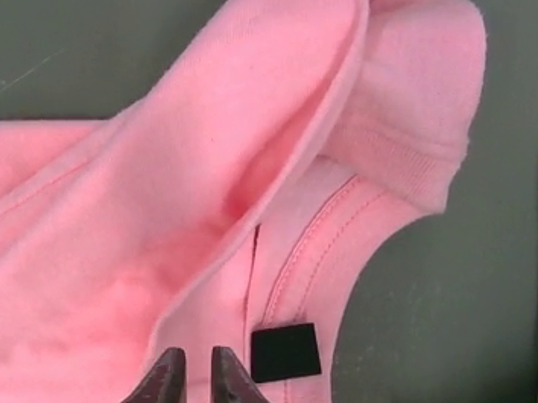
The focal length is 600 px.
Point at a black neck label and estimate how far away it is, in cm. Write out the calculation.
Pixel: (284, 352)
Opposite edges: (251, 358), (317, 347)
Size in pixels = sqrt((317 - 251)^2 + (358 - 347)^2) = 67 px
True size ≈ 2.0 cm
Distance = focal length * true size / size in pixels = 600 * 2.0 / 67 = 17.9 cm
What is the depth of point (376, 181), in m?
0.155
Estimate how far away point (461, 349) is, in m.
0.196
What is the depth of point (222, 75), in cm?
13.5
